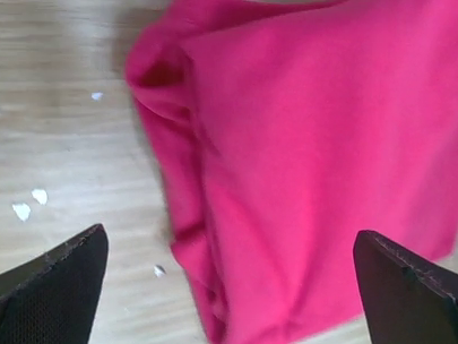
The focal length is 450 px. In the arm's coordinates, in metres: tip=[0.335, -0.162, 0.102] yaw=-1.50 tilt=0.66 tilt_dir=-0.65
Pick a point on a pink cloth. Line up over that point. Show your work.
Pink cloth: pixel (307, 125)
Going straight down, the gripper lands at: (163, 164)
Gap right in the picture ≈ 0.066 m
Gap up in the picture ≈ 0.016 m
Picture right, in the arm's axes = (cos(yaw), sin(yaw)) = (cos(-1.50), sin(-1.50)) = (0.071, -0.997)
Picture up, in the arm's axes = (-sin(yaw), cos(yaw)) = (0.997, 0.071)
Move = gap right × picture right + gap up × picture up = 0.066 × (0.071, -0.997) + 0.016 × (0.997, 0.071) = (0.021, -0.065) m
Target = tip + move = (0.335, -0.162) + (0.021, -0.065) = (0.356, -0.227) m
Length of the move = √(0.021² + (-0.065)²) = 0.068 m
Lined up to begin with (within 0.02 m)? 0.068 ≥ 0.02, so no
